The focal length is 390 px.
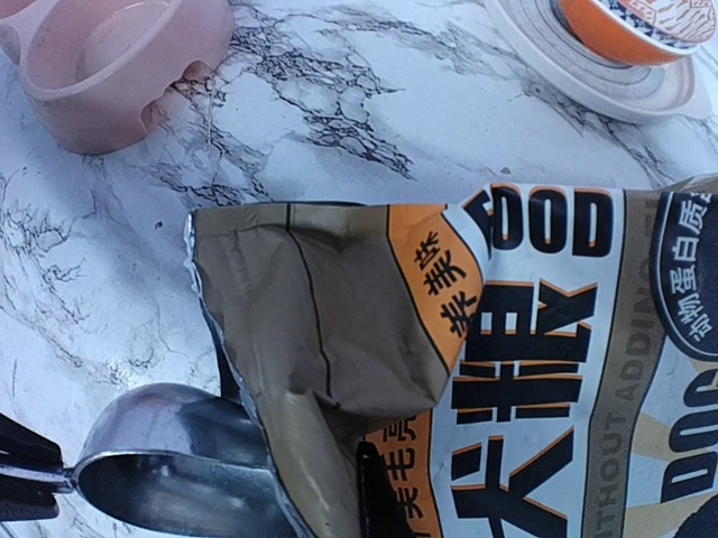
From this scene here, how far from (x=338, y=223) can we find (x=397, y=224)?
0.017m

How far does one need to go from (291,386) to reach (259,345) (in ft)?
0.042

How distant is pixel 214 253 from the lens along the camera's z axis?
96 millimetres

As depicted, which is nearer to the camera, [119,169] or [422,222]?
[422,222]

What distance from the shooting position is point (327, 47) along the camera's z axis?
21.9cm

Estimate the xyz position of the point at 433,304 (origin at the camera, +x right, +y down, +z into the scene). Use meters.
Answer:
(0.019, 0.009, 0.088)

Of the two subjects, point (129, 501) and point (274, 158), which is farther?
point (274, 158)

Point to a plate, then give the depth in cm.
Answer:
[583,84], 18.6 cm

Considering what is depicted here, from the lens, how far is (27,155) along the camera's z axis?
0.216 metres

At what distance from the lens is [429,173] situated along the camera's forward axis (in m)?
0.204

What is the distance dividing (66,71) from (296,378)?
0.288 m

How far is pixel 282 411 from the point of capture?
0.067 meters

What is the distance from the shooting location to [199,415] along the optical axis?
91mm

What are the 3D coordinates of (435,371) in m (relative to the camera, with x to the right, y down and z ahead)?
(0.019, 0.023, 0.080)

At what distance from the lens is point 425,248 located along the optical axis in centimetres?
9.7

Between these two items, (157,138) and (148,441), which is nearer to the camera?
(148,441)

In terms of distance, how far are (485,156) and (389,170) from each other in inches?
2.22

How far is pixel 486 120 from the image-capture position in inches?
8.22

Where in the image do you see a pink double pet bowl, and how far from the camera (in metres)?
(107, 57), 0.216 metres
